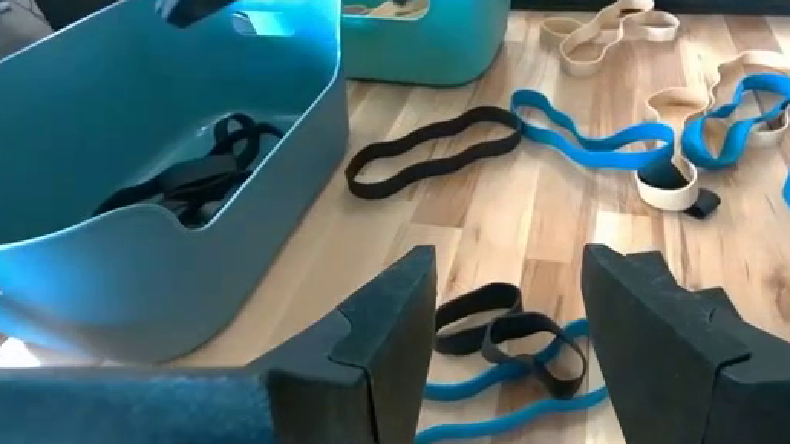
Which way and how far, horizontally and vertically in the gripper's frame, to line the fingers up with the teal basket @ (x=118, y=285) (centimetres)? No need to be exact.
16 left and 6 down
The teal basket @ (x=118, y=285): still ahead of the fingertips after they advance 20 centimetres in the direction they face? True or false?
false
